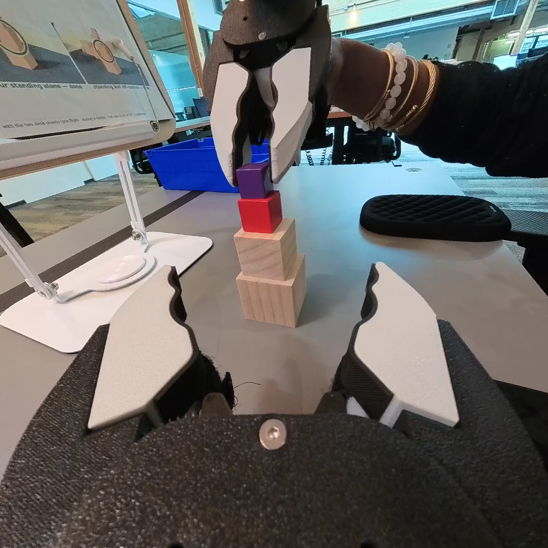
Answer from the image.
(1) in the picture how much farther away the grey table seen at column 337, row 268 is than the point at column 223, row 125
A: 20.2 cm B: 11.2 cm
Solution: B
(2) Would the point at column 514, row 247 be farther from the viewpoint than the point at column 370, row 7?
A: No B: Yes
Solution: A
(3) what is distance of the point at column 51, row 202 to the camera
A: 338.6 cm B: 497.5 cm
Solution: A
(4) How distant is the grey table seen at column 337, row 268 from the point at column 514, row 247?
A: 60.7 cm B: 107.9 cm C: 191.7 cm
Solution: A
